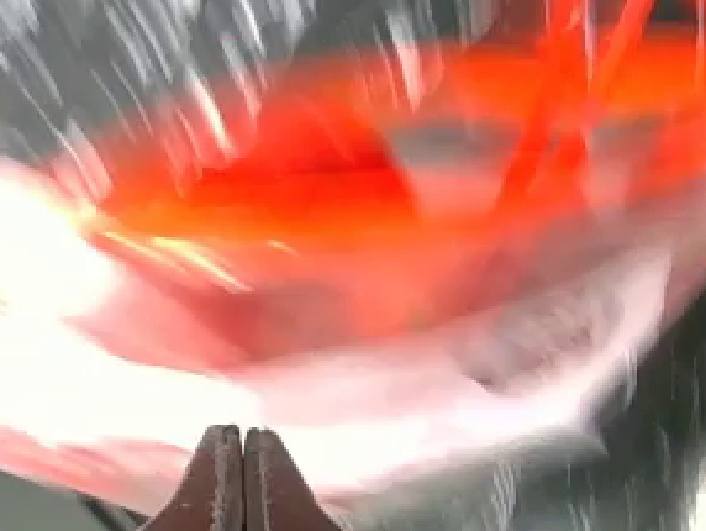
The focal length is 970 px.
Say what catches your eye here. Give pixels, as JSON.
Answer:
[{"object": "blurred bag film", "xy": [270, 339]}]

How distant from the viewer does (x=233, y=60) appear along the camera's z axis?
444mm

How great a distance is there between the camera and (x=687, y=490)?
0.355 meters

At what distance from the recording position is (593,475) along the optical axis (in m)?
0.365

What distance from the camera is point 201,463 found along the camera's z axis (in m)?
0.123

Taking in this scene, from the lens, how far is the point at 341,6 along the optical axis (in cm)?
43.2

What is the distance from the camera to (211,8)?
452 millimetres

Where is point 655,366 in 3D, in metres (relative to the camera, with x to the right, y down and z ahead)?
(0.110, 0.038, 0.366)

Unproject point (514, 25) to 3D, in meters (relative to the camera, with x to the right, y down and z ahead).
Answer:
(0.064, -0.096, 0.407)

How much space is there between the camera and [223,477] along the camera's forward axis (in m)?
0.117

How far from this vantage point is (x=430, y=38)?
1.366 ft
